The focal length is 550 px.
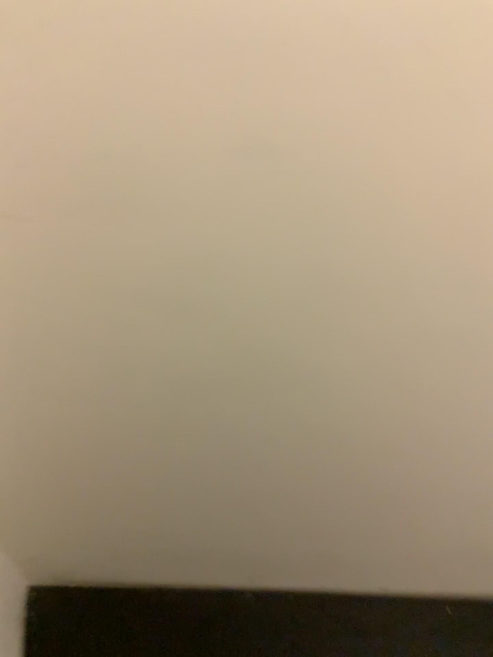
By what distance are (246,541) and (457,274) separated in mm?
732

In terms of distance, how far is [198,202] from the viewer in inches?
26.7

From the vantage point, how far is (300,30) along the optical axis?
549 mm

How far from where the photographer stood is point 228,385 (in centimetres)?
87

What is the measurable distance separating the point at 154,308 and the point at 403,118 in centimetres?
41

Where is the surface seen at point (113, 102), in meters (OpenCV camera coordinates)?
(-0.15, -0.24, 0.61)

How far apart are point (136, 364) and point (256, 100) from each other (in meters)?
0.44

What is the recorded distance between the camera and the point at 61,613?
126 centimetres

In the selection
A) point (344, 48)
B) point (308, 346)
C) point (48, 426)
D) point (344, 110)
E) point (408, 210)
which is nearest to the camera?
point (344, 48)

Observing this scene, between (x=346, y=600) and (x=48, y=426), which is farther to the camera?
(x=346, y=600)

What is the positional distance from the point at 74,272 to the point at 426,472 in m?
0.67

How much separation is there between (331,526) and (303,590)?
0.80ft

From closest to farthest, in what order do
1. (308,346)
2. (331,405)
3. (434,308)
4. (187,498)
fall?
1. (434,308)
2. (308,346)
3. (331,405)
4. (187,498)

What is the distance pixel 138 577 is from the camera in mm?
1282

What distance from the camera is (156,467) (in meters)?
1.01

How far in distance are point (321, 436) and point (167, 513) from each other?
1.27 feet

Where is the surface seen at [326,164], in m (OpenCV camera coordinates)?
(0.09, -0.18, 0.63)

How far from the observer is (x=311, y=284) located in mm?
738

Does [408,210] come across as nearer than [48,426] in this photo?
Yes

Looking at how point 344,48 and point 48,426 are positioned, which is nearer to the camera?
point 344,48

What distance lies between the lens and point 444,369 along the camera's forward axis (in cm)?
81

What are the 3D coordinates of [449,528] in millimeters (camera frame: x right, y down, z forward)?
(392, 398, 1061)

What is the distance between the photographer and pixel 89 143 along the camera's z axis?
25.2 inches
